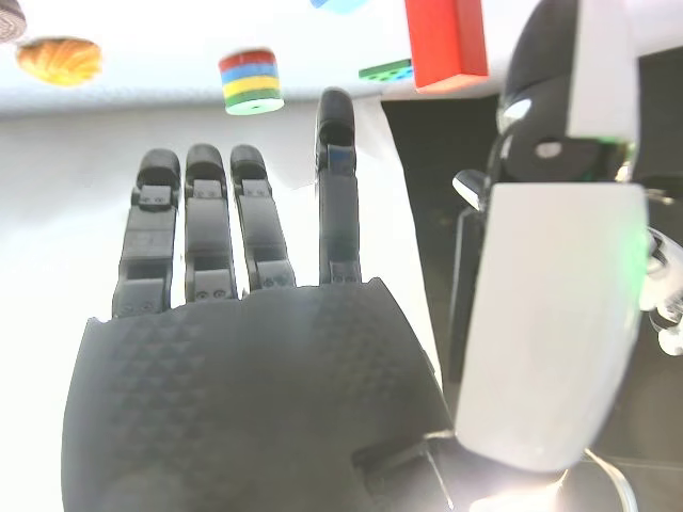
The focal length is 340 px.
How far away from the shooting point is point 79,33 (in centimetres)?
20.9

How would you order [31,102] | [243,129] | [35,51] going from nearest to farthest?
[35,51] → [31,102] → [243,129]

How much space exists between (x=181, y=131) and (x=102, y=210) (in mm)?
134

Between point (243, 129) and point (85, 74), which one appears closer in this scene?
point (85, 74)

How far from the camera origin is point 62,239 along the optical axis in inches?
13.37

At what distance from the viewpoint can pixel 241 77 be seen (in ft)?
0.990

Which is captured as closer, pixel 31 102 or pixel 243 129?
pixel 31 102

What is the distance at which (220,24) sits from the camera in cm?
24.3

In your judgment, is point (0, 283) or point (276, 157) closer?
point (0, 283)

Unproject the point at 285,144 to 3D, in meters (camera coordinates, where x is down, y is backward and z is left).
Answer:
(-0.174, -0.453, 0.077)

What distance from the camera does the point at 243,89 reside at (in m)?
0.303

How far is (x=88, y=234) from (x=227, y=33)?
25.1 centimetres

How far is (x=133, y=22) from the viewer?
8.43 inches

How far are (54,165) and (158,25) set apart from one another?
8.64 inches

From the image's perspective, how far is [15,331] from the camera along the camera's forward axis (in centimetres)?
31.8

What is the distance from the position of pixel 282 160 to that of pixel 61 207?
0.824ft

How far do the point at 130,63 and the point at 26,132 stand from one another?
15.9 centimetres

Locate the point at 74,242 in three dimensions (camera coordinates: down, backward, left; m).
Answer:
(-0.034, -0.345, 0.282)

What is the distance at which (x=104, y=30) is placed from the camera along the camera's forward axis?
21.4cm

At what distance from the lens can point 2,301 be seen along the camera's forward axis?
1.022 feet

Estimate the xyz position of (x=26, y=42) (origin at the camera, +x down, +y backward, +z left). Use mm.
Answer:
(-150, -201, 204)

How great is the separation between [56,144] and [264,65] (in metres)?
0.243

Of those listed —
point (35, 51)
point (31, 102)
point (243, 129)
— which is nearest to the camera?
point (35, 51)
